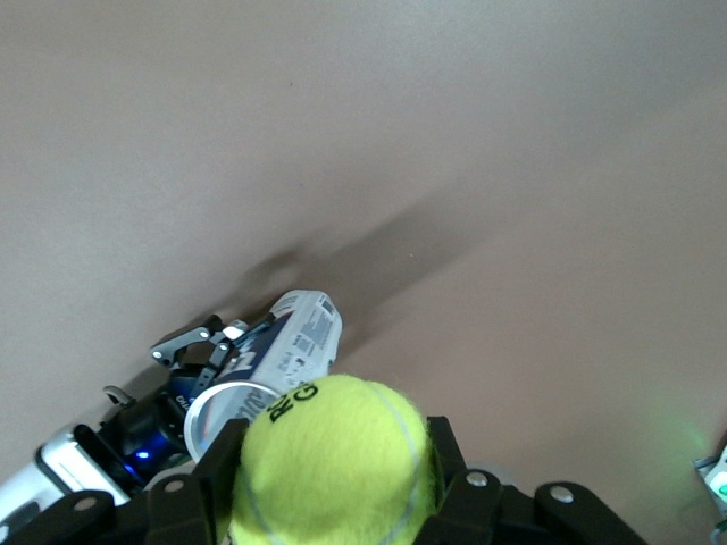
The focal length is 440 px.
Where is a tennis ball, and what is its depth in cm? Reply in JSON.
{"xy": [336, 471], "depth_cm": 11.5}
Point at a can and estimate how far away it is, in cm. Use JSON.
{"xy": [289, 351], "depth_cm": 32.2}
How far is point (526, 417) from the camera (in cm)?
54.2
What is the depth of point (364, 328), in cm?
49.2
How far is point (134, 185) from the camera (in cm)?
42.8
